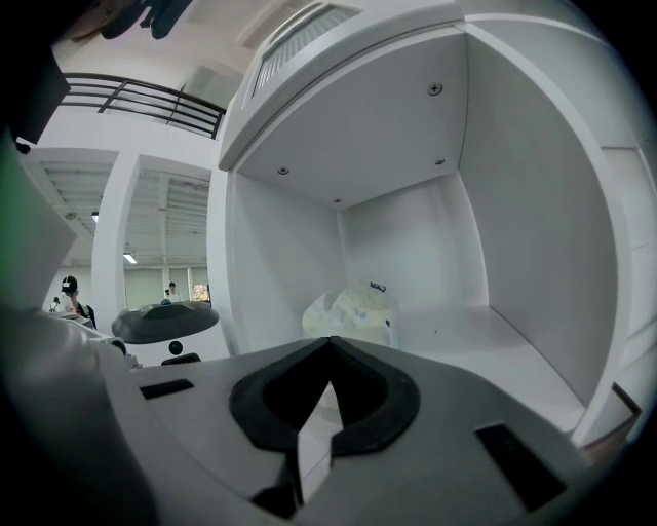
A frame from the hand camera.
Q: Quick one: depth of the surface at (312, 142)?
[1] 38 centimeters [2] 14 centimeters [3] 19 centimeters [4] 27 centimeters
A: 2
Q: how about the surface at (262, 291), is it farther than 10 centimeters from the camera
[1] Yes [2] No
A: 1
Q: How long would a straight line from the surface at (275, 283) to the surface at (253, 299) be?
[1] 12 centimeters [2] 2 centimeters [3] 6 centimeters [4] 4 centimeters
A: 4
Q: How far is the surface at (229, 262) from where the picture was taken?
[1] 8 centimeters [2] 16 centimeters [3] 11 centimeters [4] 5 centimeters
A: 2
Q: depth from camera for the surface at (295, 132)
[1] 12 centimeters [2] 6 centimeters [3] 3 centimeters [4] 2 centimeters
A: 1
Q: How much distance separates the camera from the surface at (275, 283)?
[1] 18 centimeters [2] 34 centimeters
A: 1
